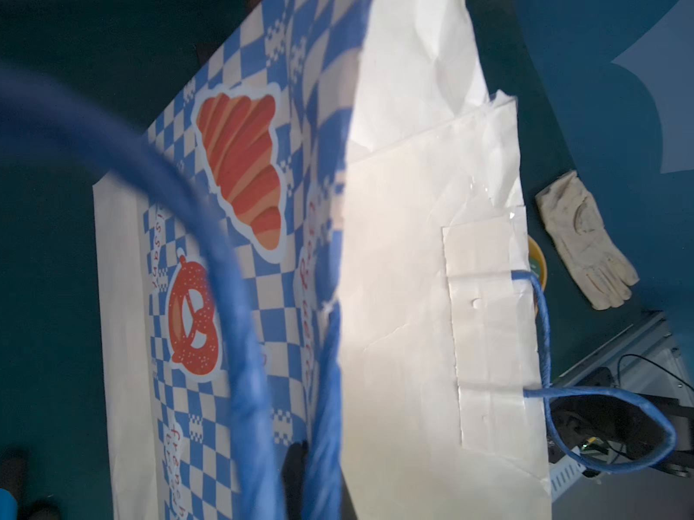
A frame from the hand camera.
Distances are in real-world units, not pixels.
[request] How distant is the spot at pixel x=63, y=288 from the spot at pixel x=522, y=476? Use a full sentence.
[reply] The spot at pixel x=63, y=288 lies at a distance from the spot at pixel x=522, y=476 of about 0.440 m.
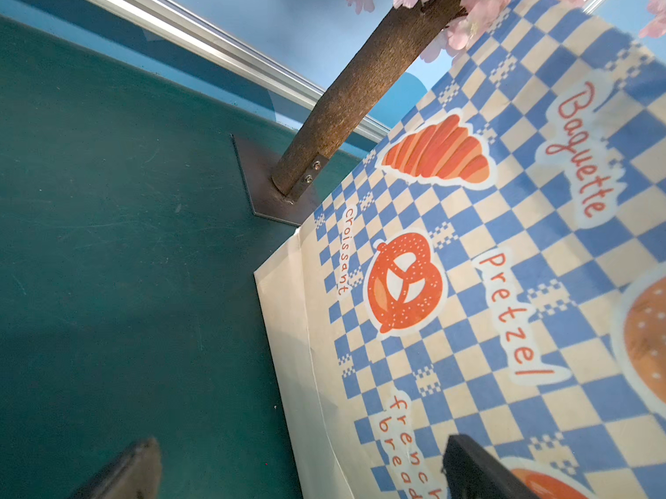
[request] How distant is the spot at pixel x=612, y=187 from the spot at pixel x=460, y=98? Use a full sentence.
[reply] The spot at pixel x=612, y=187 lies at a distance from the spot at pixel x=460, y=98 of about 0.084 m.
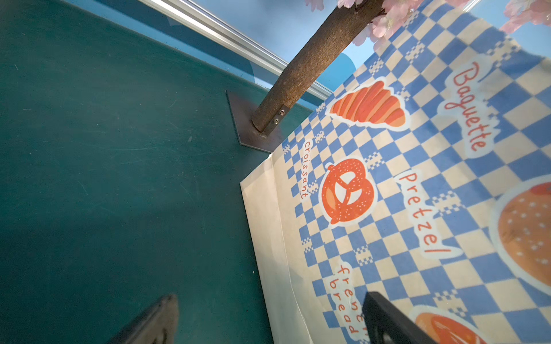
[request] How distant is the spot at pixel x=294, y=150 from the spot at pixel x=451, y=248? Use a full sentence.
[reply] The spot at pixel x=294, y=150 lies at a distance from the spot at pixel x=451, y=248 of about 0.146 m.
